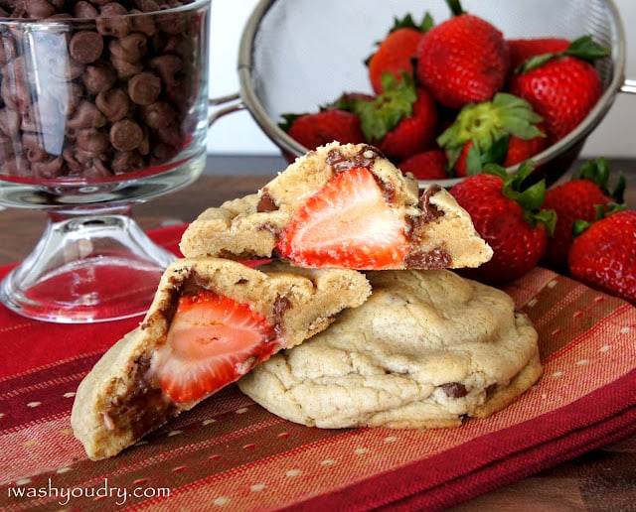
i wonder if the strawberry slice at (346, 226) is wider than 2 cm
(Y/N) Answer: Y
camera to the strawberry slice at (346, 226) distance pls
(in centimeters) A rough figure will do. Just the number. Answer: 36
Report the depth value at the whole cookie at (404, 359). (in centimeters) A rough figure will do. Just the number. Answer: 35
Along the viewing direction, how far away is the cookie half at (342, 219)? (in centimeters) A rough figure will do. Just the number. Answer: 36
